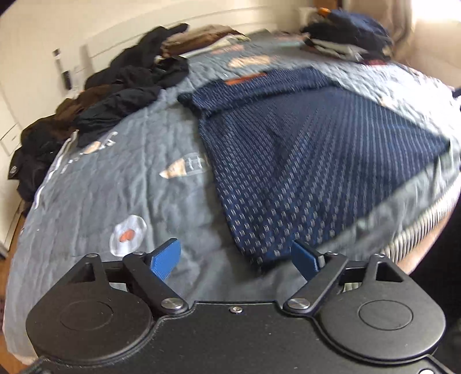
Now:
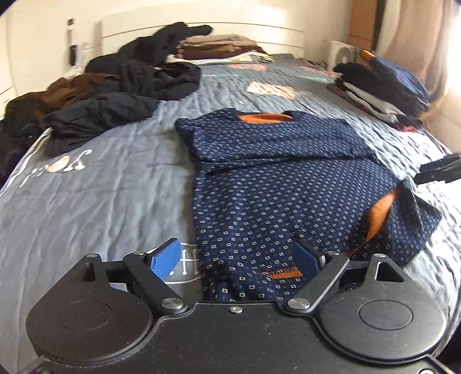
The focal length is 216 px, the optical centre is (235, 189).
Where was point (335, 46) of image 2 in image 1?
[303, 12]
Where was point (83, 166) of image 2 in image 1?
[113, 142]
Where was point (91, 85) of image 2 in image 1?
[96, 97]
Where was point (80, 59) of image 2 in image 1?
[75, 82]
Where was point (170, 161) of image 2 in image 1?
[179, 119]
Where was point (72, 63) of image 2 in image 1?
[68, 87]
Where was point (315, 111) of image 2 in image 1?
[286, 66]
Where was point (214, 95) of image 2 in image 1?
[203, 76]
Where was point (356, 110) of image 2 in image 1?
[325, 58]
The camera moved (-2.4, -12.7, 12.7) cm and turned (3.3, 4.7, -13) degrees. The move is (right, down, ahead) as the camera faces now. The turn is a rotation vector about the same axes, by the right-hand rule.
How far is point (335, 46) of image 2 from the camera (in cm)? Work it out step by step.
Same point in image 1: (303, 12)
Lens distortion: too large to triangulate
Depth by eye ~ 140.0 cm
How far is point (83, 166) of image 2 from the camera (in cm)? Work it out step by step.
Same point in image 1: (113, 142)
Lens distortion: too large to triangulate
Depth by eye ~ 36.0 cm
